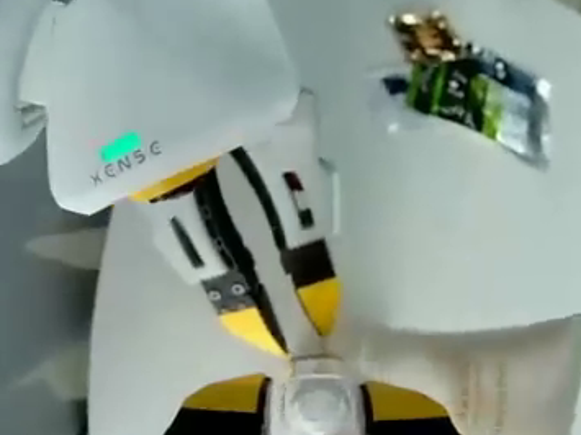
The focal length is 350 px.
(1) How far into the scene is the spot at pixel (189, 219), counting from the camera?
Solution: Maybe 0.145 meters.
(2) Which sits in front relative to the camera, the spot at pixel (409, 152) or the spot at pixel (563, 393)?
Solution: The spot at pixel (563, 393) is in front.
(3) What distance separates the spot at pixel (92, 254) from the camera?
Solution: 0.256 meters.
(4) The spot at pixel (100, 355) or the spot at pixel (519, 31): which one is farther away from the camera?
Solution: The spot at pixel (519, 31), it's more distant.
